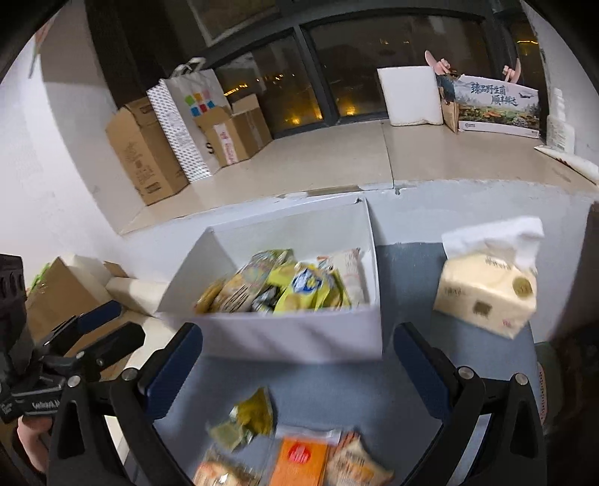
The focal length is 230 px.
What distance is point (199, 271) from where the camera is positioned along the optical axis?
0.375 metres

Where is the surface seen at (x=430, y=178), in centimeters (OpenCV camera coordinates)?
(20.2, -12.0, 28.6)

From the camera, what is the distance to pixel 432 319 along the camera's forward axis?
10.30 inches

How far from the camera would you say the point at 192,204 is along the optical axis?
0.540 metres

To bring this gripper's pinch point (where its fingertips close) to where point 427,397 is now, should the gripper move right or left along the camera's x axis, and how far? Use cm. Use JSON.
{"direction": "right", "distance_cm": 5.0}

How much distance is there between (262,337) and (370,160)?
359mm

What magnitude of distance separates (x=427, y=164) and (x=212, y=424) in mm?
523

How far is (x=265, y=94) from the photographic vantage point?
72.9 cm

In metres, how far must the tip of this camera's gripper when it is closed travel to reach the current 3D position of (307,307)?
0.112

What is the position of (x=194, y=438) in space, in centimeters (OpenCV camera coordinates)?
(-14.3, 25.4, 22.7)

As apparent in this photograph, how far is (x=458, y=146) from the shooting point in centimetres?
34.5

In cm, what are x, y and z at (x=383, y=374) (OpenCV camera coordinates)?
(10.6, 13.8, 23.6)

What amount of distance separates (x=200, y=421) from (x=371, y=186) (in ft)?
1.420

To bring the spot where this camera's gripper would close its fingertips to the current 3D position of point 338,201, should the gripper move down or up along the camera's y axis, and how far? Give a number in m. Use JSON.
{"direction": "up", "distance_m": 0.123}

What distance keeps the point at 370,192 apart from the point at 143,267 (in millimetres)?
871

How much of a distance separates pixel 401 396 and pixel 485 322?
140mm

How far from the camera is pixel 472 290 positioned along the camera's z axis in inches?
7.90

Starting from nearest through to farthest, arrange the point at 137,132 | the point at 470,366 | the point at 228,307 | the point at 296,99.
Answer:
the point at 470,366 → the point at 228,307 → the point at 137,132 → the point at 296,99

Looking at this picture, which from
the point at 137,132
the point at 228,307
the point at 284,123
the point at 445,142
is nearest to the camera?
the point at 228,307

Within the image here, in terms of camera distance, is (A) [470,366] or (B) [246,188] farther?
(B) [246,188]

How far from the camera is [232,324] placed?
0.231 meters

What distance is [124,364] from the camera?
2.187ft

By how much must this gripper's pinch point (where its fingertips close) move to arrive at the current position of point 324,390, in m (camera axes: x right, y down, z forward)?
(0.035, 0.123, 0.117)

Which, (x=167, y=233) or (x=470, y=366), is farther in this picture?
(x=167, y=233)

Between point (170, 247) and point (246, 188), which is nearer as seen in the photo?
point (246, 188)

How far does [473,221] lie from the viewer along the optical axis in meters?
0.294

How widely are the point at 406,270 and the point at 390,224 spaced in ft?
0.267
